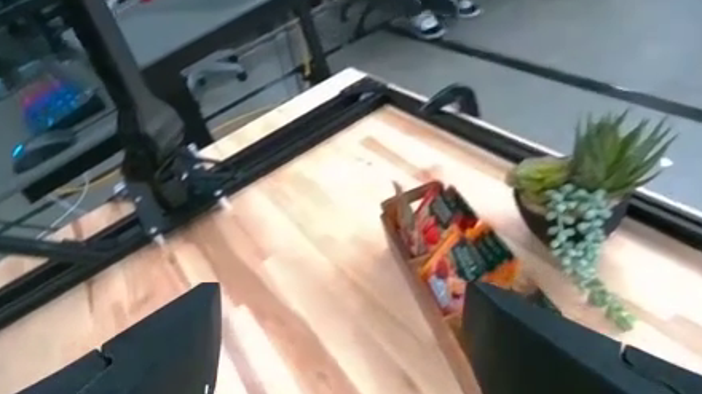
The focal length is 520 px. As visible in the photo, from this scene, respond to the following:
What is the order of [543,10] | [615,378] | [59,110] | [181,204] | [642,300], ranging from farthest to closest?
[543,10]
[59,110]
[181,204]
[642,300]
[615,378]

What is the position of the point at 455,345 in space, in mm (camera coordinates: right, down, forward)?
(85, 123, 431)

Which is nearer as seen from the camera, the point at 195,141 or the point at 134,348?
the point at 134,348

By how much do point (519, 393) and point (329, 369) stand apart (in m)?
0.424

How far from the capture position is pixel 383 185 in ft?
2.259

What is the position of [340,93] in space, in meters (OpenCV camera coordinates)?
(-0.020, -0.177, 0.894)

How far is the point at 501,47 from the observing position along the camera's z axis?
2795 mm

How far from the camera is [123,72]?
2.019 feet

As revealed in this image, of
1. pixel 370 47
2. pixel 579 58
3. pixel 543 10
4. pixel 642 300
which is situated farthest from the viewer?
pixel 370 47

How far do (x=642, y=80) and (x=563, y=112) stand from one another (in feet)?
1.125

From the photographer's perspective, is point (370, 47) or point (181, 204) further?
point (370, 47)

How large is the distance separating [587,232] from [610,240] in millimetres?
73

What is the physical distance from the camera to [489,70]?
2.622m

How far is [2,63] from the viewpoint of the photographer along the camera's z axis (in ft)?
10.565

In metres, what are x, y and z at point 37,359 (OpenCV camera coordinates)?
(-0.388, 0.202, 0.596)

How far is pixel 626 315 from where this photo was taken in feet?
1.459

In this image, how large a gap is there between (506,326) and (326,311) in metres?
0.467

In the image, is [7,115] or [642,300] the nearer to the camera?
[642,300]

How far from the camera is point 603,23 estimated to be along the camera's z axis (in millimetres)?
2673

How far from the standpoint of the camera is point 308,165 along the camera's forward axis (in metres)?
0.777

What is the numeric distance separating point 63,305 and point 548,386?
735 millimetres

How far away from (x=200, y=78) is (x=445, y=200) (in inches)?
126.74

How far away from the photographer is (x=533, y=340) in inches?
3.22
